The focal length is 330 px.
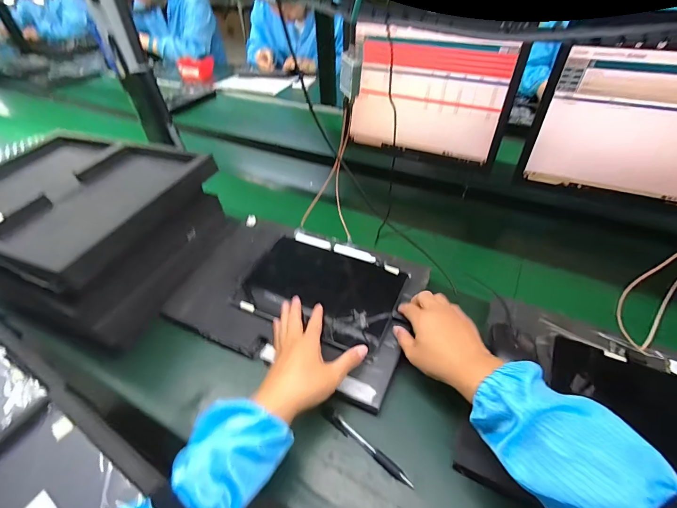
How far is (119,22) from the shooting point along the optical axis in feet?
1.693

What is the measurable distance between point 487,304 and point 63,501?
2.098 ft

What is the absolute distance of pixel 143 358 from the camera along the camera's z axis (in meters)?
0.517

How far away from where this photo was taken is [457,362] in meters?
0.392

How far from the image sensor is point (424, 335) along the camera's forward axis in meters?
0.422

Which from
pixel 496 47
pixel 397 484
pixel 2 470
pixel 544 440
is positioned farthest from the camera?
pixel 496 47

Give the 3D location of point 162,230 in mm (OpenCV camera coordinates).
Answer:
(-282, -38, 537)

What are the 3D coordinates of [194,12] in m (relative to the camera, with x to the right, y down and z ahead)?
(-0.690, -1.158, 1.603)

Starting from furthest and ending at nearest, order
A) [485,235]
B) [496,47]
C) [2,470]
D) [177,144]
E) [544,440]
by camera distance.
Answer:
[485,235] → [177,144] → [496,47] → [2,470] → [544,440]

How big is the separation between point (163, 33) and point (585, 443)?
210.7cm

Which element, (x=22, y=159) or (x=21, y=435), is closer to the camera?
(x=21, y=435)

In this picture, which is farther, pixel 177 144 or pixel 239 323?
pixel 177 144

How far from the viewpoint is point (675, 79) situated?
19.43 inches

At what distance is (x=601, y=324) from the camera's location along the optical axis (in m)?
0.508

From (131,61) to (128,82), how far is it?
3.8cm

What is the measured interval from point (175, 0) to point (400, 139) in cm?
152.9

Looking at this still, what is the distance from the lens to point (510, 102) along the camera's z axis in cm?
64.2

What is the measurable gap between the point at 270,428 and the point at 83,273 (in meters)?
0.311

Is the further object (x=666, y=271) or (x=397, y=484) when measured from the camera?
(x=666, y=271)

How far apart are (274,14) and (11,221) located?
1358 millimetres

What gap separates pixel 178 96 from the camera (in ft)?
4.215

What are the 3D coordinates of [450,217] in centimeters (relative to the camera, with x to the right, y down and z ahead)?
(27.6, -9.0, 82.5)

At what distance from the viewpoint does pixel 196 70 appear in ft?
4.860
